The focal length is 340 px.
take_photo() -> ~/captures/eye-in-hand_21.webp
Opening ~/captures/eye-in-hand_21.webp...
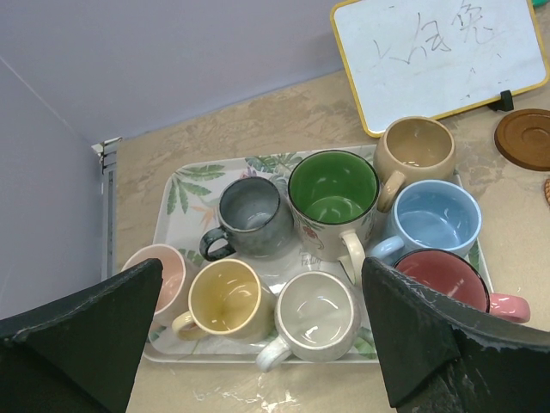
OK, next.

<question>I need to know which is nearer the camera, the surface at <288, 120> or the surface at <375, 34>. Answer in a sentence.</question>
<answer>The surface at <375, 34> is closest.</answer>
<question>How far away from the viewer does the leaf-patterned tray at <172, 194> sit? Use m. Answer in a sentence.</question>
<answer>The depth is 0.556 meters.</answer>
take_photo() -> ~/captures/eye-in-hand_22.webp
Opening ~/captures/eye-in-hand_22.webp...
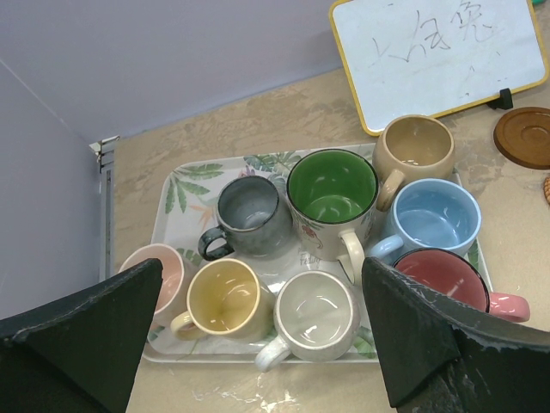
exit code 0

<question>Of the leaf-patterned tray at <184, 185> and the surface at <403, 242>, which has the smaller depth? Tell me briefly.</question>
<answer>The surface at <403, 242>, by the look of it.</answer>
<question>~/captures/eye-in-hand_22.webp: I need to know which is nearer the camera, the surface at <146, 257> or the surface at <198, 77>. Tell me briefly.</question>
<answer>Going with the surface at <146, 257>.</answer>
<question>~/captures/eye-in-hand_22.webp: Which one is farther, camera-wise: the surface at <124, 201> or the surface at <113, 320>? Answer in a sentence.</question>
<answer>The surface at <124, 201> lies farther out.</answer>
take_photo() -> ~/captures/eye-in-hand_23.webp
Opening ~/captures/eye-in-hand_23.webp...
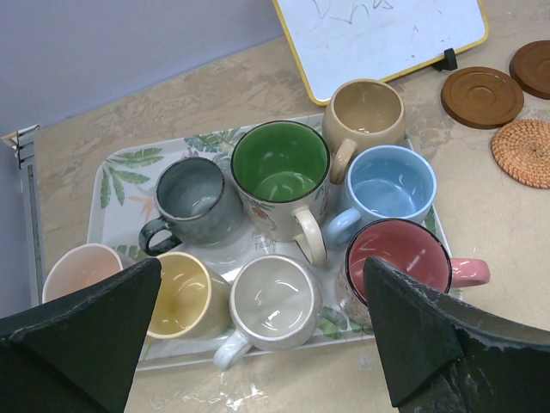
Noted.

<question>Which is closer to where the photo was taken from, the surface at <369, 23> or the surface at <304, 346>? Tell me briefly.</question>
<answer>the surface at <304, 346></answer>
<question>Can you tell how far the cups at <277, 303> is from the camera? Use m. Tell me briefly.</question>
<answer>Roughly 0.385 meters.</answer>
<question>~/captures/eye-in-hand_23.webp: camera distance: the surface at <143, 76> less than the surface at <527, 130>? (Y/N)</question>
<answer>N.</answer>
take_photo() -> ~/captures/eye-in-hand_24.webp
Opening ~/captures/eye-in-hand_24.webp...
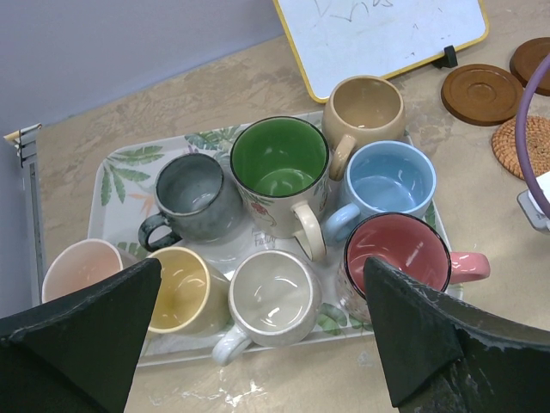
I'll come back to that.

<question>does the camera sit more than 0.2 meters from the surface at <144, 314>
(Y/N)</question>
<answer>N.</answer>
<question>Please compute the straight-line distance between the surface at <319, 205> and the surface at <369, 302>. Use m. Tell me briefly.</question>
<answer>Approximately 0.233 meters.</answer>
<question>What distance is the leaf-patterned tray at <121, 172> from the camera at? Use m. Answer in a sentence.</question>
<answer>It's about 0.498 meters away.</answer>
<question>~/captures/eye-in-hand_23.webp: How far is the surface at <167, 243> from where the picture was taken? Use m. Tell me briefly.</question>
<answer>Roughly 0.400 meters from the viewpoint.</answer>
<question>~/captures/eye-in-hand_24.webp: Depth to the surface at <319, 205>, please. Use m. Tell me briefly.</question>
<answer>Around 0.369 meters.</answer>
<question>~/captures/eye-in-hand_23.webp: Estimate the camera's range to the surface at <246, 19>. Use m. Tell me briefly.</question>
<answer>Close to 0.561 meters.</answer>
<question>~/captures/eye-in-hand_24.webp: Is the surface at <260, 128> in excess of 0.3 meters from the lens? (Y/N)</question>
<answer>Y.</answer>
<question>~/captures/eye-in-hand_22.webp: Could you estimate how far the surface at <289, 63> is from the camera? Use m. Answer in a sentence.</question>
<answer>Its depth is about 0.621 meters.</answer>
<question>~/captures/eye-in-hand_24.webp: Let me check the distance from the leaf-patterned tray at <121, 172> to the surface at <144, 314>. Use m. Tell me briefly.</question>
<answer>Roughly 0.422 meters.</answer>
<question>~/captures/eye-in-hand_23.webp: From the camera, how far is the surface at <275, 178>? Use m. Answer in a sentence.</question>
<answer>That's 0.433 meters.</answer>
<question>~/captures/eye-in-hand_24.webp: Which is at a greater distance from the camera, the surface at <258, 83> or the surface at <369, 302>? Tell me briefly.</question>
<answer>Farther: the surface at <258, 83></answer>
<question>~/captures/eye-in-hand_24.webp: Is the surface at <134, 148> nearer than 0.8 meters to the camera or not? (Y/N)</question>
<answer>Y.</answer>
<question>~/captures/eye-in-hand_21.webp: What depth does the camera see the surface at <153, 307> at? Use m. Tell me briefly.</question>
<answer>Looks like 0.137 meters.</answer>
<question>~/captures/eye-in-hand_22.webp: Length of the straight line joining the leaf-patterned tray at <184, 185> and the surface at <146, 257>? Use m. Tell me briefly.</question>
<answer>0.178 meters or so.</answer>
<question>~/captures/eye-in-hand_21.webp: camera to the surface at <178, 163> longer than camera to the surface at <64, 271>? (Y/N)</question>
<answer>Y.</answer>
